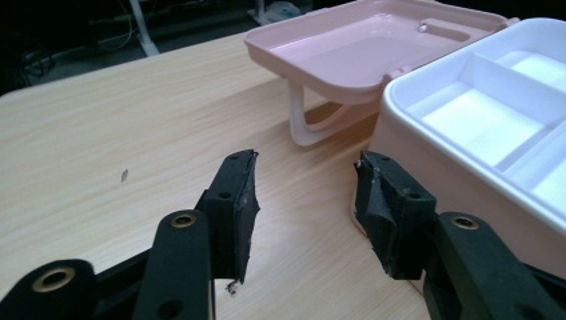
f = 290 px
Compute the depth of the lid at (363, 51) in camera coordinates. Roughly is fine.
298 mm
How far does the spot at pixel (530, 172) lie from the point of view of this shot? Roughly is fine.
166 mm
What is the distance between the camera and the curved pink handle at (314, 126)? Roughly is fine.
299 mm
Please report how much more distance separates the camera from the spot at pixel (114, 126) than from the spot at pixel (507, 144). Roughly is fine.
154 mm
